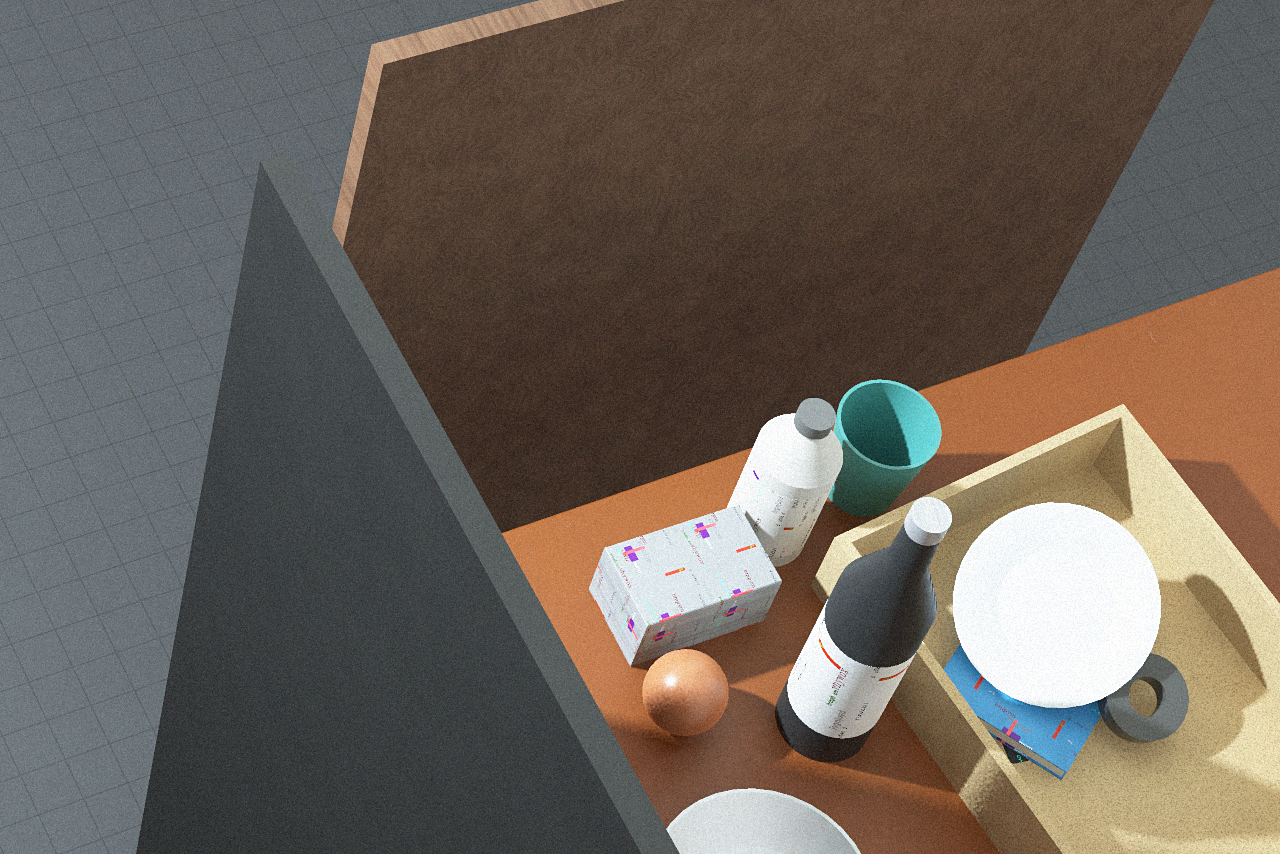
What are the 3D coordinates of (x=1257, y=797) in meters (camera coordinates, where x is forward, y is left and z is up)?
(2.501, -0.489, -0.293)

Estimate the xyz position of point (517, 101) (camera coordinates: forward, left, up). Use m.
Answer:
(2.437, 0.095, 0.251)

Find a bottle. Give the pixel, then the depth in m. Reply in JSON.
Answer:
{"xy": [863, 641], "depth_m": 2.295}

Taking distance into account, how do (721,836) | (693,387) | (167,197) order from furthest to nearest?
(167,197), (693,387), (721,836)

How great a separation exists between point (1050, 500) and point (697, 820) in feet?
1.500

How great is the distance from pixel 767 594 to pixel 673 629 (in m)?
0.083

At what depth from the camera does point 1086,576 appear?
2508 millimetres

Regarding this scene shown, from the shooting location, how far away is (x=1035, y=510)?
98.73 inches

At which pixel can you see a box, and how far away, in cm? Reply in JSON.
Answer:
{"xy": [684, 584], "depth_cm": 242.7}

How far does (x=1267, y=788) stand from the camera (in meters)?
2.508

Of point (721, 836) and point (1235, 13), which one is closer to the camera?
point (721, 836)

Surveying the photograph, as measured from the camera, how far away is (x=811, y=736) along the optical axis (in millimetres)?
2414

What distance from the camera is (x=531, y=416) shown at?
288.7 centimetres

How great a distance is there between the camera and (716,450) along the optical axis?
314.4cm

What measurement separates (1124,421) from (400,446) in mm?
914

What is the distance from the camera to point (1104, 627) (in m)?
2.500

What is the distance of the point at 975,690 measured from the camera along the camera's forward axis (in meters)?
2.484

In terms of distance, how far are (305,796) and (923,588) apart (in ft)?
1.525
